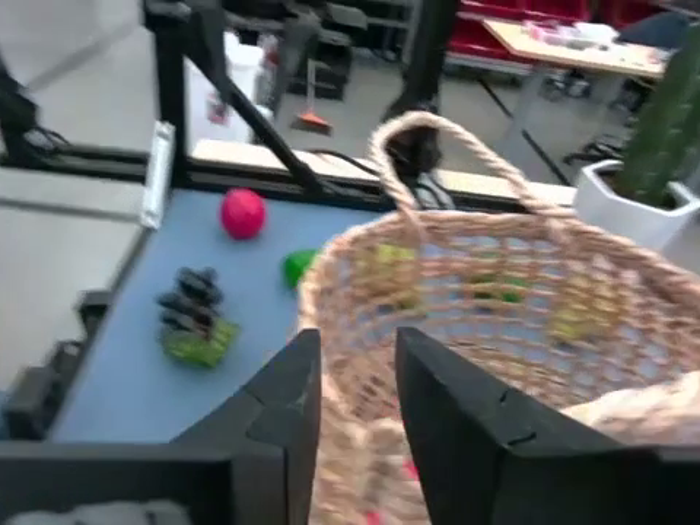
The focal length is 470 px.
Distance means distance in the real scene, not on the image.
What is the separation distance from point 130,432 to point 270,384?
390 mm

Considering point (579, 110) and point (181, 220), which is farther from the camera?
point (579, 110)

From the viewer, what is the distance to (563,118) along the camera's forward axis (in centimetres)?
380.8

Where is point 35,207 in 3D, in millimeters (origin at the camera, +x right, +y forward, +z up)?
(-1339, 1894, 233)

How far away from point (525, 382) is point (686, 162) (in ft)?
1.339

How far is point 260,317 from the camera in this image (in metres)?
0.533

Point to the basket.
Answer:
(528, 336)

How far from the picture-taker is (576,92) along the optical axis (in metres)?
4.167

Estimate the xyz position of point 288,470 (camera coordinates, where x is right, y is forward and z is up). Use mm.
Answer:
(-8, 60, -27)

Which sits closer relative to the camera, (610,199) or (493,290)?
(493,290)

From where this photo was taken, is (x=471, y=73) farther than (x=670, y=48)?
Yes

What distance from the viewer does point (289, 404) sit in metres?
0.068

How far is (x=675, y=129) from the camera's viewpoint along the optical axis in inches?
23.15

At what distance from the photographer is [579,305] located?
38.4cm

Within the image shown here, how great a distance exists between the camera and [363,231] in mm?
358

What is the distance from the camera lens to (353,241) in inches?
13.98

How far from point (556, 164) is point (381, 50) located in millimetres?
1933

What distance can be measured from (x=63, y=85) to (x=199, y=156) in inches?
109.90
